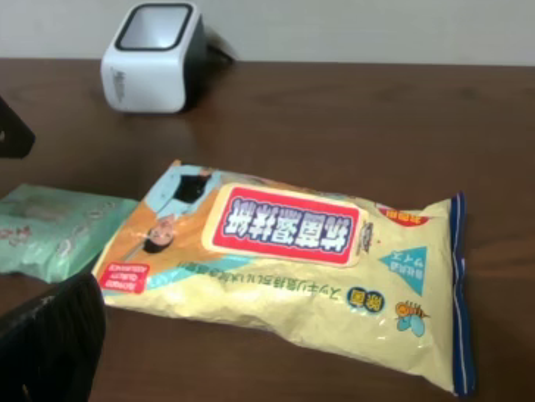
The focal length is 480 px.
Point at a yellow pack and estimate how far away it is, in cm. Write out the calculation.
Pixel: (241, 249)
Endpoints: (133, 210), (462, 294)
Span in pixels = sqrt((462 - 133)^2 + (294 - 210)^2) = 340 px
Actual span: about 20.0 cm
Distance from the camera = focal length * actual span / span in pixels = 480 * 20.0 / 340 = 28.2 cm
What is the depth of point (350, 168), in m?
0.409
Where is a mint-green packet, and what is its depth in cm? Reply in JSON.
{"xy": [38, 233], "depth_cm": 30.5}
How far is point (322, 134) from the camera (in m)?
0.458
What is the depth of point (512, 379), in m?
0.246
